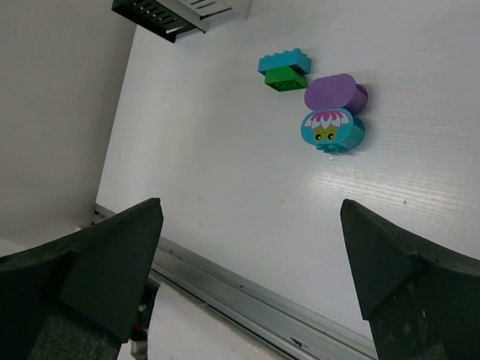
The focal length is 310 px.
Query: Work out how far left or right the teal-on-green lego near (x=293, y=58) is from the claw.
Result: 4.2cm right.
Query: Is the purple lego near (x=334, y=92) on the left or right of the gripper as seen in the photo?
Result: Right.
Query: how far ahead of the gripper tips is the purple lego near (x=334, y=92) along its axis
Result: 19.6cm.
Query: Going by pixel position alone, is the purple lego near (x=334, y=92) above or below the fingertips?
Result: Above.
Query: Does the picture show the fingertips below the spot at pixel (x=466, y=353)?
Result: No.
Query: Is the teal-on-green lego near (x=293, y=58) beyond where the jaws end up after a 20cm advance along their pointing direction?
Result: Yes.
